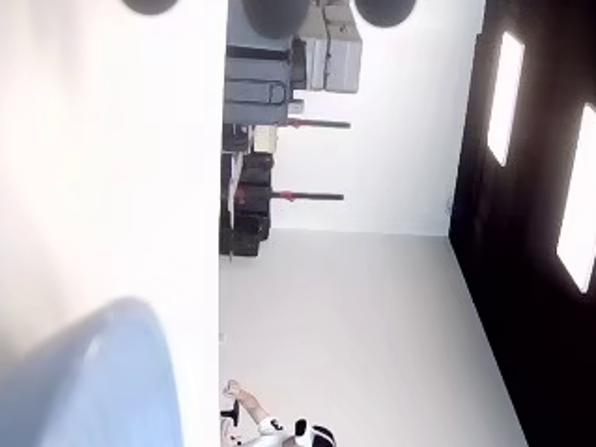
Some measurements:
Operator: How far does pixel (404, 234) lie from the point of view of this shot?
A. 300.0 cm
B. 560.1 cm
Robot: B
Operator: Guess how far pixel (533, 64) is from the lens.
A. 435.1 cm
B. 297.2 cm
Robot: A
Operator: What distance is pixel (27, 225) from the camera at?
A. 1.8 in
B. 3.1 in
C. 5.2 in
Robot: C
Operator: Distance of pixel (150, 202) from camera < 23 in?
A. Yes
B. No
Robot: A
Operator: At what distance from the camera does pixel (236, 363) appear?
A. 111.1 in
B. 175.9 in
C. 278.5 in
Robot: B
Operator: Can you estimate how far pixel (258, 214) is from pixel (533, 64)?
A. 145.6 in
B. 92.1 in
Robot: B
